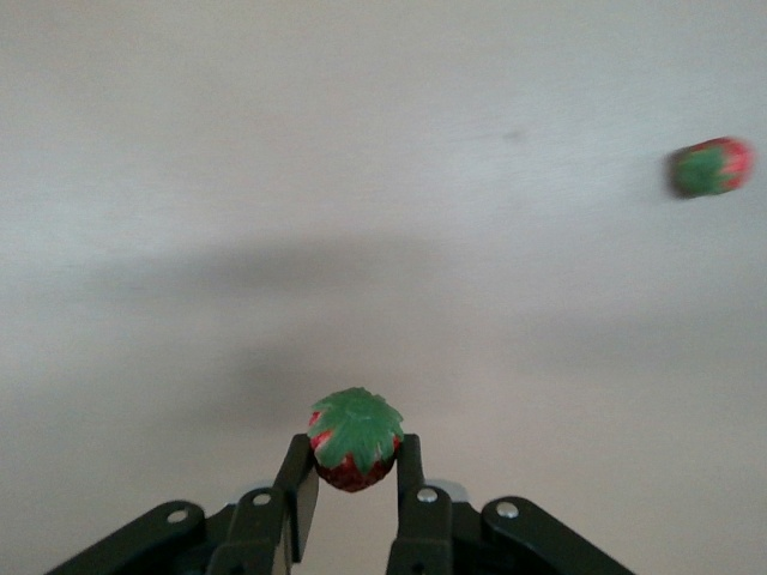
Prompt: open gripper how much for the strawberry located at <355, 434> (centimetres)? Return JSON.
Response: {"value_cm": 2.9}

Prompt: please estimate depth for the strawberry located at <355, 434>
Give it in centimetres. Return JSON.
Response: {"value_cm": 14.2}

